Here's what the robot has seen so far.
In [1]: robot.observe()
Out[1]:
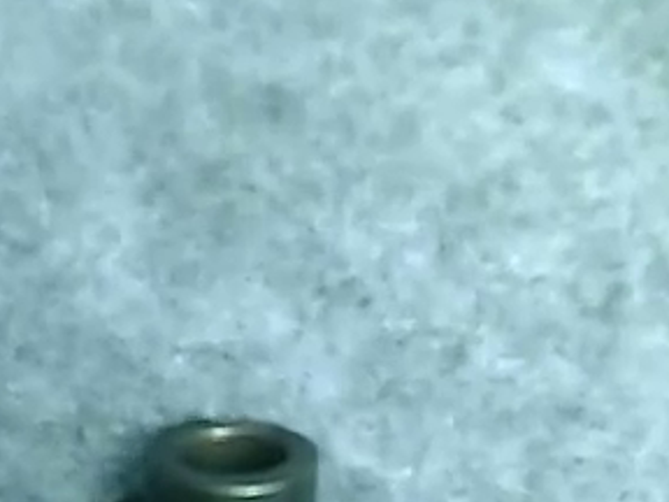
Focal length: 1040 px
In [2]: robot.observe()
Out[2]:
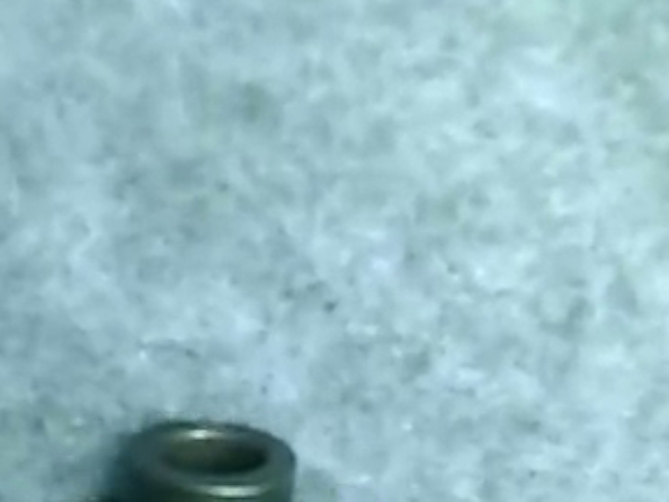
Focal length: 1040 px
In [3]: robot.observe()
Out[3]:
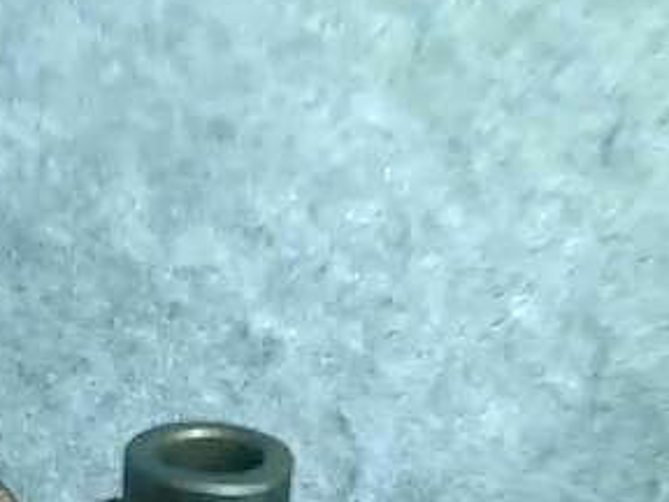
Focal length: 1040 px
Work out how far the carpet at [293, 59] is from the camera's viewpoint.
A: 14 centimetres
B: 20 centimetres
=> B: 20 centimetres
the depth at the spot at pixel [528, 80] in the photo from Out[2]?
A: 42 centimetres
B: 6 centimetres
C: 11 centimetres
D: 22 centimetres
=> C: 11 centimetres
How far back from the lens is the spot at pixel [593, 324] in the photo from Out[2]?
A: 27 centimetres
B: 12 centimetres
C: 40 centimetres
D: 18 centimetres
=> B: 12 centimetres
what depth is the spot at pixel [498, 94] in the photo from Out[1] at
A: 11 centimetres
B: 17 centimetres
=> A: 11 centimetres
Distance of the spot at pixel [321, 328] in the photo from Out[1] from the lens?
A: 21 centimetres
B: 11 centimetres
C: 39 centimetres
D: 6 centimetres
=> B: 11 centimetres
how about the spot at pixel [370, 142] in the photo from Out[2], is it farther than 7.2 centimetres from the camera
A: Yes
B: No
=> A: Yes
